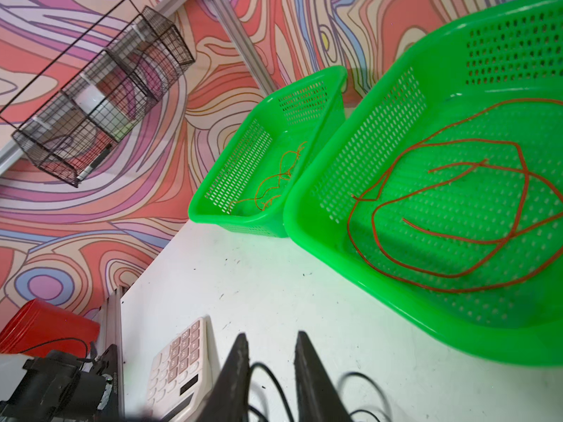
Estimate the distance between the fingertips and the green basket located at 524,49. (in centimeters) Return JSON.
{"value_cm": 44.7}

